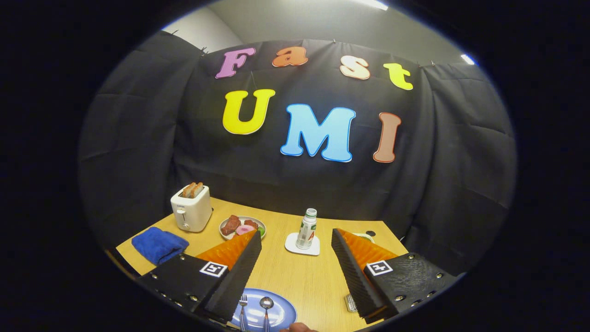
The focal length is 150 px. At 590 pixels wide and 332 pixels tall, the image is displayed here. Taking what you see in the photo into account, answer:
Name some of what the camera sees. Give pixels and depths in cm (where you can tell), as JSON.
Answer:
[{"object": "tabletop", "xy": [313, 281], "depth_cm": 35.0}, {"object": "wire holder", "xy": [350, 302]}, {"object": "blue plate", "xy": [281, 313]}, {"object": "fork", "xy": [243, 303]}]

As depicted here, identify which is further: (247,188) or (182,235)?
(247,188)

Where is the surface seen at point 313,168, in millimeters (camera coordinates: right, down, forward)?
(70, -23, 739)

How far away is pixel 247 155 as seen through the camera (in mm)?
760

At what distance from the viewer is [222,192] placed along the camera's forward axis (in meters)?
0.817

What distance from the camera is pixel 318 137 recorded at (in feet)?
2.306

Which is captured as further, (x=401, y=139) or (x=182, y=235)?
(x=401, y=139)

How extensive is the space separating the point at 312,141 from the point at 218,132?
0.533 metres

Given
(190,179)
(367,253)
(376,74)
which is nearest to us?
(367,253)

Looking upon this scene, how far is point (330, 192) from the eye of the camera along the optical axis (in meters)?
0.757

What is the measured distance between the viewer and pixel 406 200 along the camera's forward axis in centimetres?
71.8

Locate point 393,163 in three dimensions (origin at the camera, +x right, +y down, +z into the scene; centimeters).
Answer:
(50.1, -5.5, 69.4)

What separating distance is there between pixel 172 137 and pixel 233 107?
556 millimetres

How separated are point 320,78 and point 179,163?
3.597 ft

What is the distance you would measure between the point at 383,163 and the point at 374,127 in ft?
0.723

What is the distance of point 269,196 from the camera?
793 mm

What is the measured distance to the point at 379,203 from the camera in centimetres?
74.4

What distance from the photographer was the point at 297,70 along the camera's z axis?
66.4 centimetres
